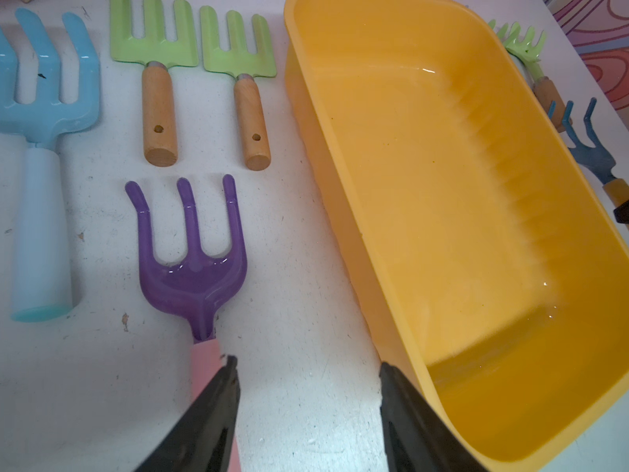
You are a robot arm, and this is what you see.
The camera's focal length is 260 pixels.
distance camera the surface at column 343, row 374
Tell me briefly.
The range from the camera to the surface at column 343, row 374 is 19.8 cm.
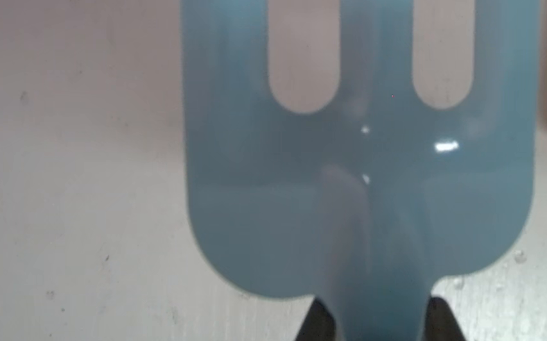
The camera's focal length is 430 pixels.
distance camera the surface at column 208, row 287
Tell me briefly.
The range from the camera to the surface at column 208, row 287 is 17.3 cm.
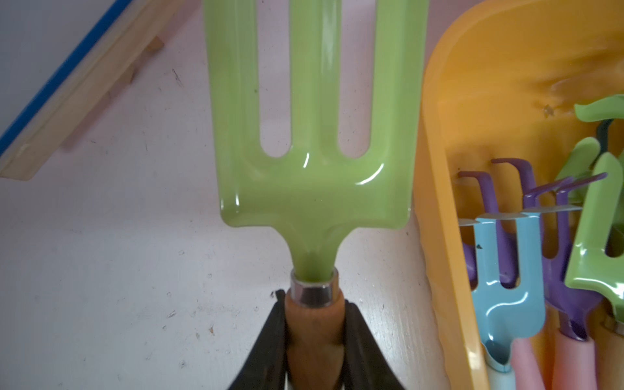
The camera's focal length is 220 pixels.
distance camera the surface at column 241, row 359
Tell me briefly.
The range from the camera to the surface at column 241, row 359 is 17.5 cm.
